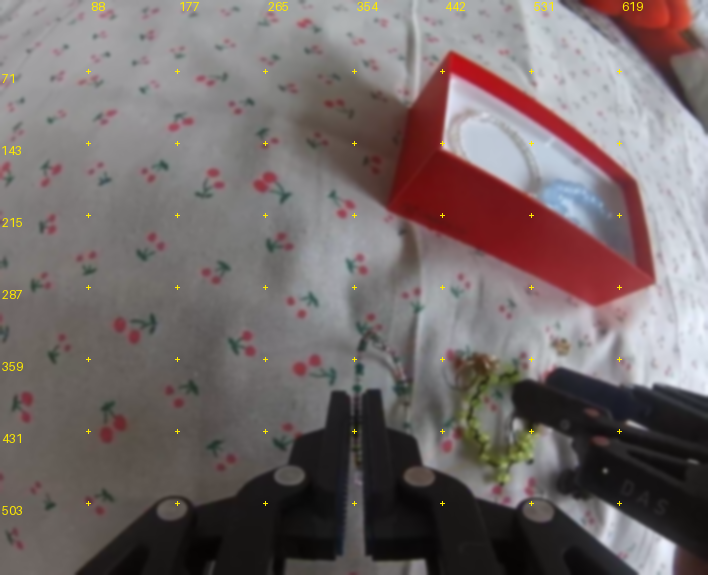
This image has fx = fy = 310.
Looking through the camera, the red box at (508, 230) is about 20.2 centimetres away.
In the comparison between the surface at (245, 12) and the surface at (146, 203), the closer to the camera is the surface at (146, 203).
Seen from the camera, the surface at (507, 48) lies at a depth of 31.2 centimetres.
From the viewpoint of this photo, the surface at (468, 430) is 18.3 centimetres away.
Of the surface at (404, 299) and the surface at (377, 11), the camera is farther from the surface at (377, 11).
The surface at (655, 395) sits 13.9 centimetres from the camera.
